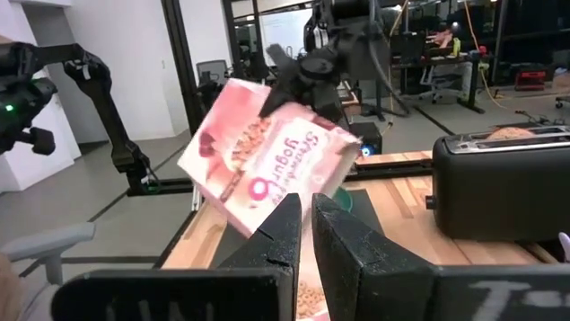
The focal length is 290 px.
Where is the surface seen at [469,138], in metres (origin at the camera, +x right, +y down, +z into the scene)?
(0.350, -0.043, 0.556)

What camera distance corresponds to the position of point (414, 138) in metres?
3.15

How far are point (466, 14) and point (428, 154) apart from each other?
172.47 inches

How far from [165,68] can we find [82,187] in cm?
188.5

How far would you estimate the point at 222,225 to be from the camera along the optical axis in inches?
28.00

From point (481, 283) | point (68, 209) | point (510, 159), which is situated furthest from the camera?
point (68, 209)

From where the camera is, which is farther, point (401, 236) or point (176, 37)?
point (176, 37)

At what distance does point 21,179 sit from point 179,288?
4.43 m

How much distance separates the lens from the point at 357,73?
40.4 centimetres

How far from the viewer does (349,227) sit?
0.258ft

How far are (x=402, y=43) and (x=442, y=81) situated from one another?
0.99 metres

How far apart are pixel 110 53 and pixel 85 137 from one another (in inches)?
52.05

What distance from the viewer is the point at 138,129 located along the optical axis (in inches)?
171.49

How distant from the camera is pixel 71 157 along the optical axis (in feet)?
13.02

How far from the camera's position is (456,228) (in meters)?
0.55

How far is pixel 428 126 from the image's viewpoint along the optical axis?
3.50 metres

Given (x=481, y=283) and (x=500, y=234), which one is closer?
(x=481, y=283)

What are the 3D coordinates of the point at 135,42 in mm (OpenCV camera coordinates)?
(-2056, -1613, 3959)

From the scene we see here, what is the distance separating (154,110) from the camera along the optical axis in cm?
424.6

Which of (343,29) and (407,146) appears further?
(407,146)

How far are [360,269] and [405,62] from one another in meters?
4.11

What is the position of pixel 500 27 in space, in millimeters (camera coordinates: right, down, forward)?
(3050, -1880, 4107)

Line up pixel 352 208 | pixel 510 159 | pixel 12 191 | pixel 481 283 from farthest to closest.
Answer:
pixel 12 191, pixel 352 208, pixel 510 159, pixel 481 283
